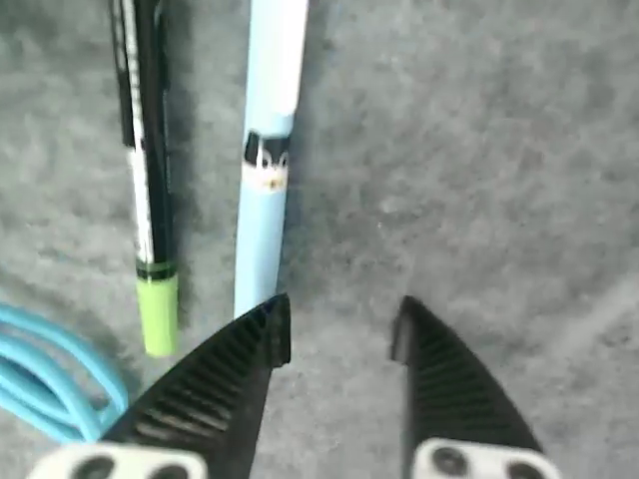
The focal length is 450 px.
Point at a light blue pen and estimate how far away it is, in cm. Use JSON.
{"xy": [278, 20], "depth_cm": 9.1}
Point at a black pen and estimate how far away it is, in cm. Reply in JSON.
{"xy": [138, 20], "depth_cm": 8.9}
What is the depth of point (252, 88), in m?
0.098
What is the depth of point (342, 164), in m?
0.110
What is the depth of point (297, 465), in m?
0.155
